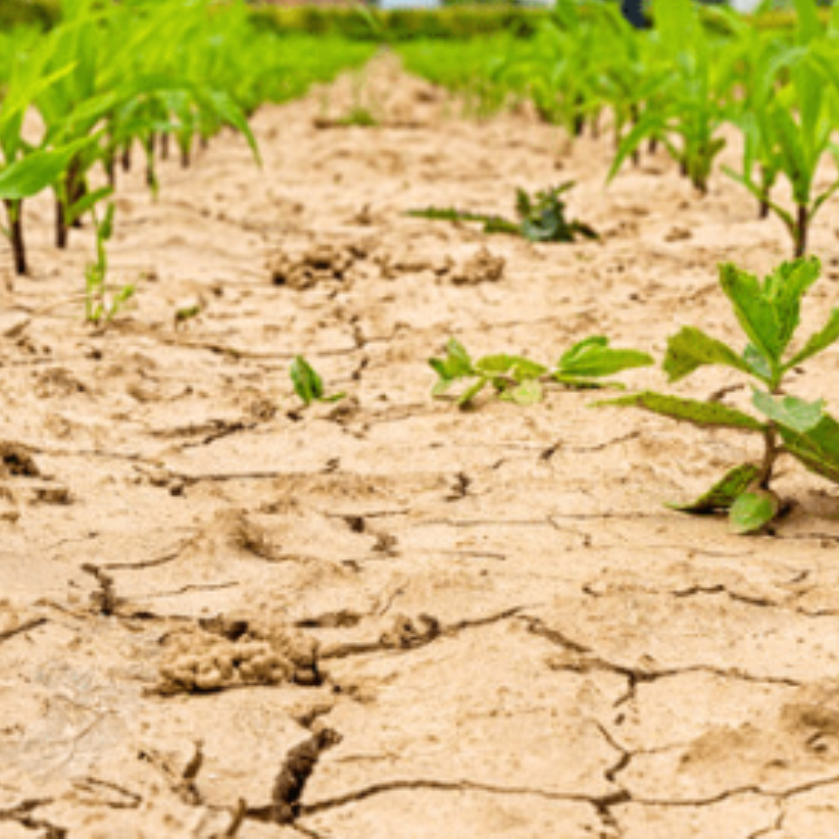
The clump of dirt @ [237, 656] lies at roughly 32.2 inches from the camera.
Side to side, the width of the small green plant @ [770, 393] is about 4.5 inches.
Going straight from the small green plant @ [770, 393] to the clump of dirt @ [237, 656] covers 11.7 inches.
